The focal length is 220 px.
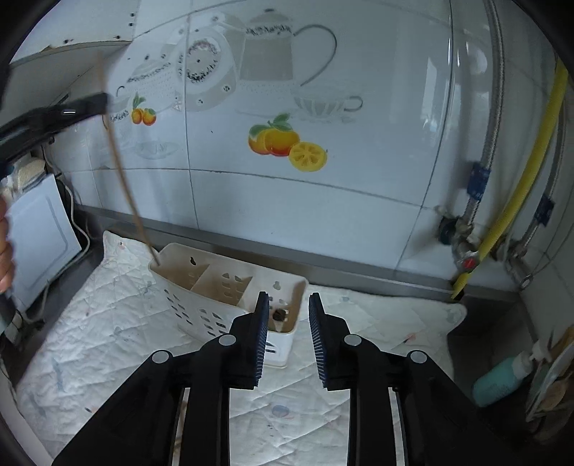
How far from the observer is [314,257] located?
0.33 meters

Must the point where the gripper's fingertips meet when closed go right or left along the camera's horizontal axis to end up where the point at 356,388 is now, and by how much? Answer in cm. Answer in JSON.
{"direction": "right", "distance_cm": 2.1}

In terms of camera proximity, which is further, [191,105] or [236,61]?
[191,105]

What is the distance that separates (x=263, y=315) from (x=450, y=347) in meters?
0.42

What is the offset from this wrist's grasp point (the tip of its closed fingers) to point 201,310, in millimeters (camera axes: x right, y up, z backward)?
(-99, -40, -106)

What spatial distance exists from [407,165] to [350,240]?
0.13 metres

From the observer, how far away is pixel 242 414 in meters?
0.23

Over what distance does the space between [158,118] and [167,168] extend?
3.36 inches

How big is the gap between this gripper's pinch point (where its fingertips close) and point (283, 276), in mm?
125

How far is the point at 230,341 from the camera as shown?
80 mm

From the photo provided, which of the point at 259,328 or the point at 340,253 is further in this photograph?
the point at 340,253

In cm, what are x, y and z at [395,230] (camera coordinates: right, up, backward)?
(14.8, 1.8, -27.3)

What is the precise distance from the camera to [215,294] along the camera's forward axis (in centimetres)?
29.2

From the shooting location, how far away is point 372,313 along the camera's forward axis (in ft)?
1.04

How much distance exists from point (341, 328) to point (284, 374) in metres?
0.25

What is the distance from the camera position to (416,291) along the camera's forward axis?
293 mm

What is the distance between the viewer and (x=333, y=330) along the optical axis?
0.09 metres

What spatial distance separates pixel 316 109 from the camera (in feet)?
0.70

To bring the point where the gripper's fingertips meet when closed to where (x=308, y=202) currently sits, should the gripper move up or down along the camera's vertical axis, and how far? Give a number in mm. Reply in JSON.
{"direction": "up", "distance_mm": 91}

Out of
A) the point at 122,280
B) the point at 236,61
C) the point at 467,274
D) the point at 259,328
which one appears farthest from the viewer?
the point at 122,280

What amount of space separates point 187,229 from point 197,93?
0.754 feet

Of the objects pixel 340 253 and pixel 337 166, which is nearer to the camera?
pixel 337 166

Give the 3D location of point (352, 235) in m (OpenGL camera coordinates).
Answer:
(0.092, 0.011, -0.296)

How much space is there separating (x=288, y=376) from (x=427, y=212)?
0.30 m

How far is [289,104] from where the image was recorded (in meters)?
0.22

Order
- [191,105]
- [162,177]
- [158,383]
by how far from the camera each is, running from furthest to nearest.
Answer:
[162,177], [191,105], [158,383]

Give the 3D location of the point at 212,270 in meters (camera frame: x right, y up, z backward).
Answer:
(-0.097, -0.035, -0.279)
